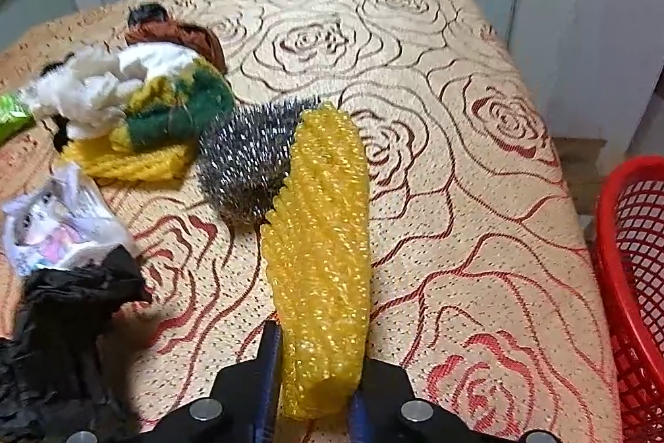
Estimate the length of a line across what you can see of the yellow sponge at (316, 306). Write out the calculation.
Real span ≈ 8.6 cm
Edges: (313, 110), (318, 417)
Span in the image = √((318 − 313)² + (417 − 110)²) = 307 px
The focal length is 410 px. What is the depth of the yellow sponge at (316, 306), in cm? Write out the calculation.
Depth = focal length × real span / span in the image = 410 × 8.6 / 307 = 11.5 cm
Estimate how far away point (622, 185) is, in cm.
19.8
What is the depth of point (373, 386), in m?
0.091
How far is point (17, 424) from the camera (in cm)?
8.3
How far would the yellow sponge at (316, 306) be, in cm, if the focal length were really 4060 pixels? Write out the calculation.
Depth = focal length × real span / span in the image = 4060 × 8.6 / 307 = 113.7 cm
